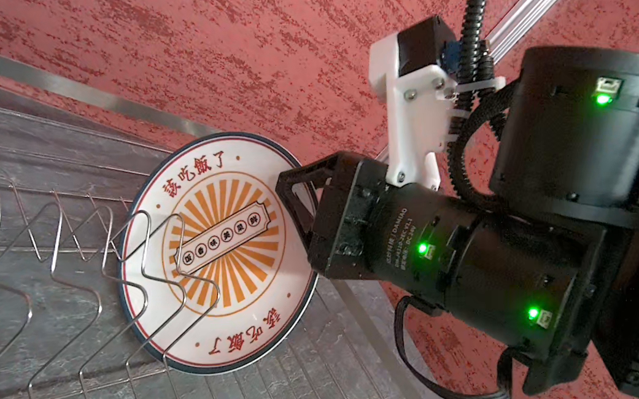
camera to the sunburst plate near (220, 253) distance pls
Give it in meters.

0.33m from the camera.

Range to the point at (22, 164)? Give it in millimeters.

The point at (22, 164) sits about 381mm away.

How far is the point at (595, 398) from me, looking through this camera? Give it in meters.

About 0.57m.

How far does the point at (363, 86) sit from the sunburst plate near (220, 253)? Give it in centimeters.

The distance is about 46cm.

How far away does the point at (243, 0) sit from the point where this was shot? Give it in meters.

0.51m or so.

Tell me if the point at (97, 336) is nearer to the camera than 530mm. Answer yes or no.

yes

